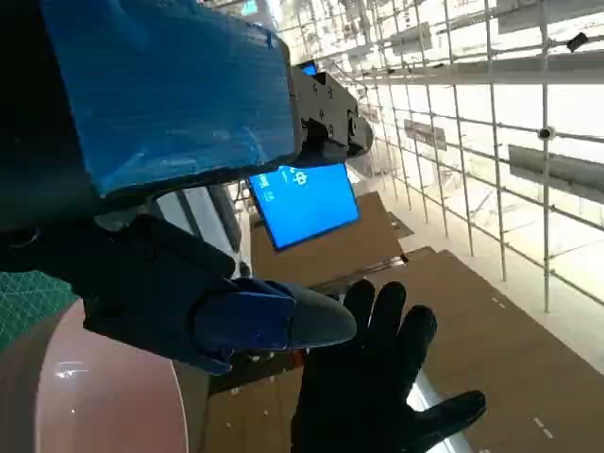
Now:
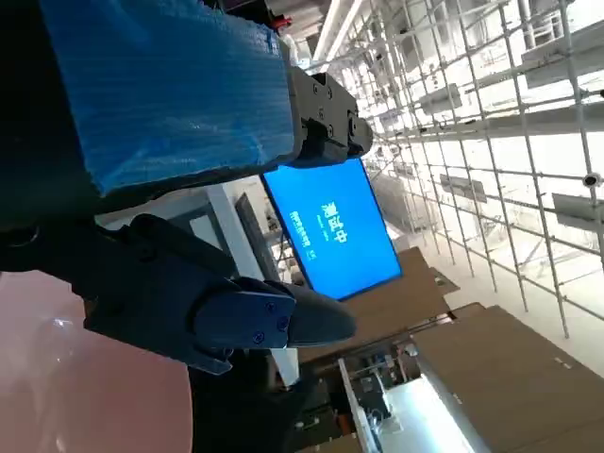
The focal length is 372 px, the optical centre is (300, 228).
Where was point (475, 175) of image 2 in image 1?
[438, 121]
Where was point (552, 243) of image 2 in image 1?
[502, 192]
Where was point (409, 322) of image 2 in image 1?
[364, 264]
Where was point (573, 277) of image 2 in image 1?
[517, 226]
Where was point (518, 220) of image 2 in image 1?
[474, 169]
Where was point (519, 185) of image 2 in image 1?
[479, 134]
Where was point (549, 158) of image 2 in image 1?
[511, 108]
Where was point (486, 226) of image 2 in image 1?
[444, 173]
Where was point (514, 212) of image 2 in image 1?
[471, 161]
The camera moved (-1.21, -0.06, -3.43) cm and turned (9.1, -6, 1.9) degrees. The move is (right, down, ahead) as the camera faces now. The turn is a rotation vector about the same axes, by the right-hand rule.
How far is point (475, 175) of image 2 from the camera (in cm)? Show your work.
In image 1: (438, 121)
Lens distortion: small
Without the rotation = (438, 121) rotated by (-9.1, 6, -1.9) degrees = (476, 174)
Parallax in x = 476 - 475 = 1 px, too small to triangulate
Depth by eye: about 450.1 cm
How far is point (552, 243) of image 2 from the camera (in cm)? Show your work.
In image 1: (502, 192)
Lens distortion: small
Without the rotation = (502, 192) rotated by (-9.1, 6, -1.9) degrees = (554, 243)
Parallax in x = 554 - 552 = 2 px, too small to triangulate
Depth by eye: about 360.8 cm
